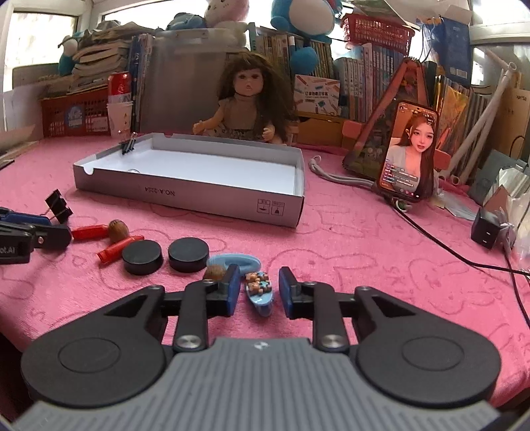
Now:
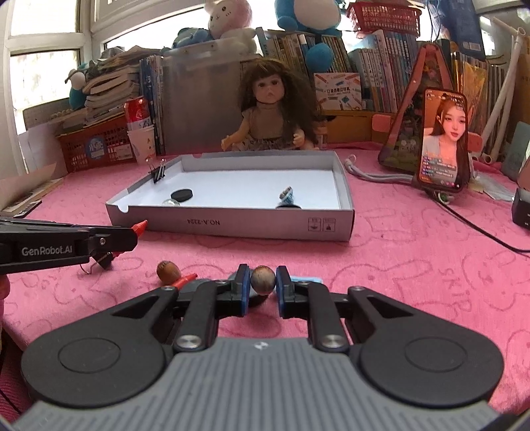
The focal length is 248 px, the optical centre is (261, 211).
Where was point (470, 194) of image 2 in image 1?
[430, 207]
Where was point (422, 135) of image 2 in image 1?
[389, 143]
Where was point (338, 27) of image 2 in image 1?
[329, 34]
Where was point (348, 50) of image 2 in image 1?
[334, 58]
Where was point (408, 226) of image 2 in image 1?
[359, 224]
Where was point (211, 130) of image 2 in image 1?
[187, 115]
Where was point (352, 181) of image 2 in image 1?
[312, 178]
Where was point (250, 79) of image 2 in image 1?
[232, 70]
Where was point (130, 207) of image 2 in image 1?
[95, 170]
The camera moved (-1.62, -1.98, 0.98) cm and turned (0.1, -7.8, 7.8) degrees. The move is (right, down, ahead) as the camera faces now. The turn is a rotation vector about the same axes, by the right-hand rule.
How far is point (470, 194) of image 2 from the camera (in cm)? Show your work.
In image 1: (430, 207)
Lens distortion: too large to triangulate
Estimated depth ≈ 30.7 cm
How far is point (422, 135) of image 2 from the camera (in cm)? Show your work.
In image 1: (389, 143)
Lens distortion: too large to triangulate
Estimated depth ≈ 31.5 cm
